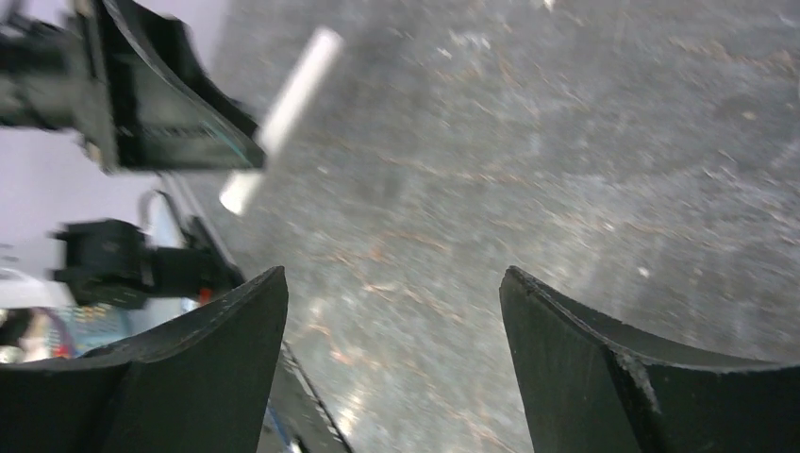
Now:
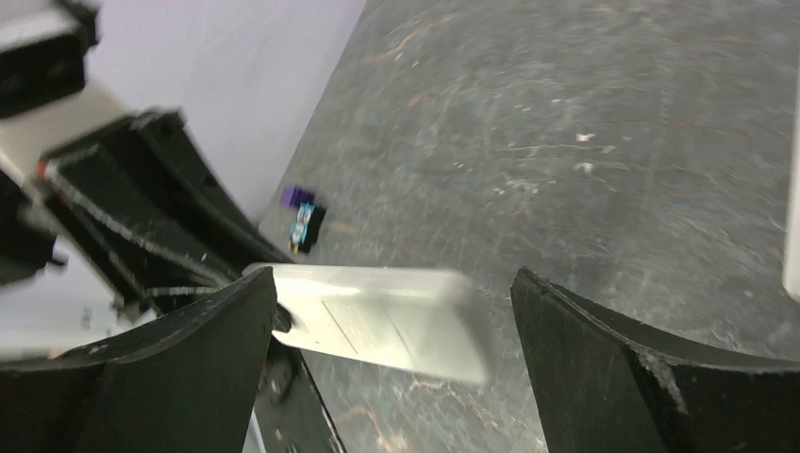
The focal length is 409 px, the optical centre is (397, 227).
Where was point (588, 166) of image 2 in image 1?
[548, 1]
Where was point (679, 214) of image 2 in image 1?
[663, 35]
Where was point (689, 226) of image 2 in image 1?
[675, 46]
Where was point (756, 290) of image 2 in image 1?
[758, 108]
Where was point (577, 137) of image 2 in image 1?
out of view
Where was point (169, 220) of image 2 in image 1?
moved
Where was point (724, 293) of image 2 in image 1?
[718, 121]
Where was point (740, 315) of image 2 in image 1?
[737, 143]
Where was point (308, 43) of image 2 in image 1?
out of view
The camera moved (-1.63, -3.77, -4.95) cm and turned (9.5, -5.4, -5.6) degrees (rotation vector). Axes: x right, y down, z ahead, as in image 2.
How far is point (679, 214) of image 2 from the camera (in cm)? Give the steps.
In image 1: (663, 35)
Lens distortion: small
Corrected for the turn = (663, 35) rotated by (-9.5, 5.4, 5.6) degrees = (719, 131)
Parallax in y = 131 − 214 = -83 px
Pixels from centre = 131 − 227 = -96 px
Depth = (focal length × move down − pixels from centre × move ahead) / parallax = (409 × (-3.77) − (-96) × (-4.95)) / (-83) = (-1541.93 − 475.2) / (-83) = -2017.13 / (-83) = 24.3 cm
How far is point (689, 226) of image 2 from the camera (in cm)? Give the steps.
In image 1: (675, 46)
Lens distortion: small
Corrected for the turn = (675, 46) rotated by (-9.5, 5.4, 5.6) degrees = (732, 142)
Parallax in y = 142 − 226 = -84 px
Pixels from centre = 142 − 227 = -85 px
Depth = (focal length × move down − pixels from centre × move ahead) / parallax = (409 × (-3.77) − (-85) × (-4.95)) / (-84) = (-1541.93 − 420.75) / (-84) = -1962.68 / (-84) = 23.4 cm
